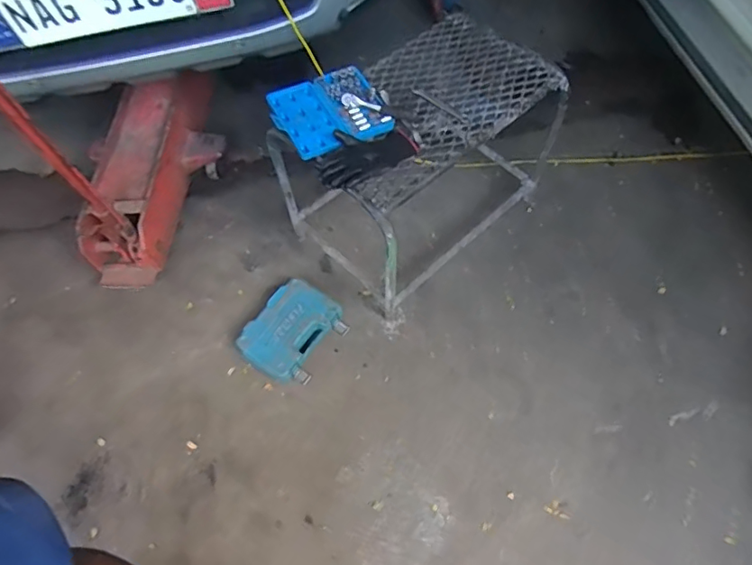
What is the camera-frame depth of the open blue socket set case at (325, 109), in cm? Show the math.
Opposite edges: (278, 130), (384, 95)
True size across the line of sight ≈ 26.4 cm
Size in pixels = √((384 − 278)² + (130 − 95)²) = 112 px
Focal length ≈ 530 px
Depth = focal length × true size ÷ size in pixels = 530 × 26.4 ÷ 112 = 124.9 cm
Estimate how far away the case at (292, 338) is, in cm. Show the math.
Opposite edges: (323, 293), (261, 371)
True size across the line of sight ≈ 27.8 cm
Size in pixels = √((323 − 261)² + (371 − 293)²) = 100 px
Depth = focal length × true size ÷ size in pixels = 530 × 27.8 ÷ 100 = 147.3 cm
